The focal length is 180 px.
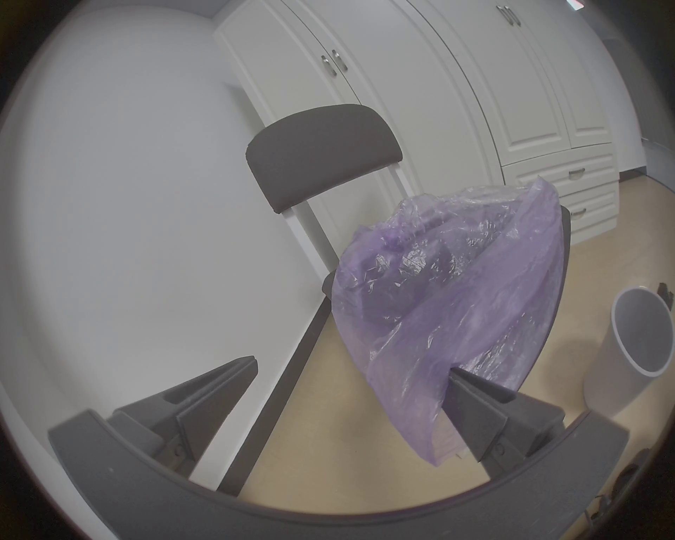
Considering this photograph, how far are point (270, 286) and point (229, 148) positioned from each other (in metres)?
0.67

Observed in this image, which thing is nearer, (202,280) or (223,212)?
(202,280)

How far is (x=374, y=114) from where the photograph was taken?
0.40 metres

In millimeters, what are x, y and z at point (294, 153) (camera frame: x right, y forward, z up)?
(-92, 344, 251)

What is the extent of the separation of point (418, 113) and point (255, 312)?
0.96 metres

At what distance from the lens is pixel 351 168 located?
392mm

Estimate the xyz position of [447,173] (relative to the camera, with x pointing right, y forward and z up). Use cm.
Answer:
(40.7, 56.1, 36.3)

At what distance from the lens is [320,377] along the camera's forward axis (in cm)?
69.1

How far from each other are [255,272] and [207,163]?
505mm

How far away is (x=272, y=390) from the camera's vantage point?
2.007ft

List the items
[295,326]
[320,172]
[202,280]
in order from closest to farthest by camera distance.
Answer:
[320,172], [202,280], [295,326]

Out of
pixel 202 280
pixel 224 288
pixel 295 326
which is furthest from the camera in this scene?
pixel 295 326

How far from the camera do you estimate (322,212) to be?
80.1cm

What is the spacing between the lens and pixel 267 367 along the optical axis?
635mm

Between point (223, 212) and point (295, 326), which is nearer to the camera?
point (223, 212)

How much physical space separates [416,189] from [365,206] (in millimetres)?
215

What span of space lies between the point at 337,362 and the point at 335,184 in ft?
2.22

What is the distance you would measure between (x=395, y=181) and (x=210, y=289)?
68.5cm

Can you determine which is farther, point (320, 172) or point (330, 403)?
point (330, 403)

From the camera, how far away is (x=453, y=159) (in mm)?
526

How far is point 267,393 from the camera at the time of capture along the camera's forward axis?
1.943 feet

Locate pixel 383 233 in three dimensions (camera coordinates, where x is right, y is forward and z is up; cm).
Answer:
(6.7, 26.0, 5.4)

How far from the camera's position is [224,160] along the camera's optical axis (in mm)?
654
